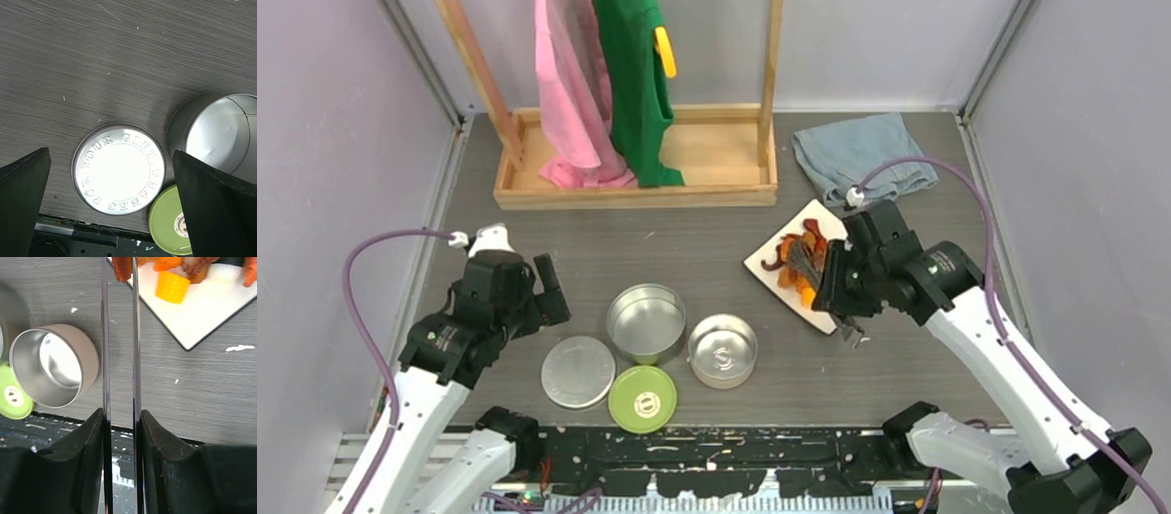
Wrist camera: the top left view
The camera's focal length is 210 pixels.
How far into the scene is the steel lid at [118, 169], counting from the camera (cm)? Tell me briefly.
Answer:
Maybe 28.8 centimeters.
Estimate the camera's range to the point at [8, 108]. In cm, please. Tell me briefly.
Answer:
Estimated at 26.4 centimeters.
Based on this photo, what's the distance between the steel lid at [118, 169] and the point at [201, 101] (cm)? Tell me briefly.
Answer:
roughly 14.0 centimeters
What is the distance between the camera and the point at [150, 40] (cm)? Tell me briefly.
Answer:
Depth: 29.0 centimeters.
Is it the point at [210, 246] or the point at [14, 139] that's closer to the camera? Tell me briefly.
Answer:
The point at [210, 246] is the nearer one.
